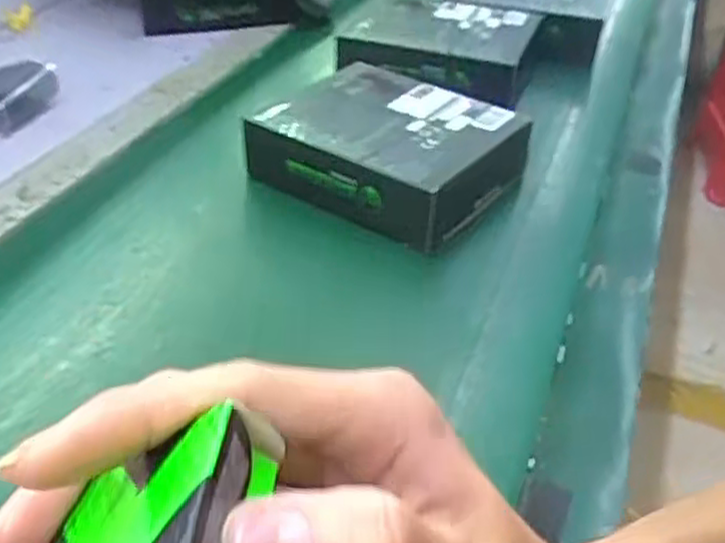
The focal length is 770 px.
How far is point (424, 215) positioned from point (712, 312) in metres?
1.325

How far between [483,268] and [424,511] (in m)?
0.481

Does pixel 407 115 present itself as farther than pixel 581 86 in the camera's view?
No

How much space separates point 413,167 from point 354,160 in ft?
0.149

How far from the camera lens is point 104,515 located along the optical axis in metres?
0.158

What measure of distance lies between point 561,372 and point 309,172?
0.238m

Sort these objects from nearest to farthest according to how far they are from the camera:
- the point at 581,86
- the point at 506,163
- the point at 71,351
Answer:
the point at 71,351 < the point at 506,163 < the point at 581,86

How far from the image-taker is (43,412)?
445 millimetres

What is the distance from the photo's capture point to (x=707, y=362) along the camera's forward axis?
1.524 meters

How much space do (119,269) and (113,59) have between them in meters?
0.483

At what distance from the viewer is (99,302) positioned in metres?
0.510

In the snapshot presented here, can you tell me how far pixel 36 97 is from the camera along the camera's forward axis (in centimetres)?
70.7

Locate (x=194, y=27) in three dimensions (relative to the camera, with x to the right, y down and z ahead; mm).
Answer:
(-195, -283, 901)

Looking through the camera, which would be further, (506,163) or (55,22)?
(55,22)

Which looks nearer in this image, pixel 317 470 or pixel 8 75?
pixel 317 470

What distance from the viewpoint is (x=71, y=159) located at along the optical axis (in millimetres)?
639

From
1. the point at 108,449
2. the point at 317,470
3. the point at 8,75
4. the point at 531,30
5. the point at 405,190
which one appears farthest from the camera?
the point at 531,30

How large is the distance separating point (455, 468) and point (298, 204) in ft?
1.459

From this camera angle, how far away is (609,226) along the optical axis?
60.1 cm

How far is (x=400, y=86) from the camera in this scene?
67.9 cm

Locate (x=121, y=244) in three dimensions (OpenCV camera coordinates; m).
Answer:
(-0.168, -0.019, 0.547)

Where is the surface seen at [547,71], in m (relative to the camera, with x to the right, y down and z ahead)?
(0.204, -0.221, 0.845)

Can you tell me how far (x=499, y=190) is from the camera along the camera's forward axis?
0.619 metres
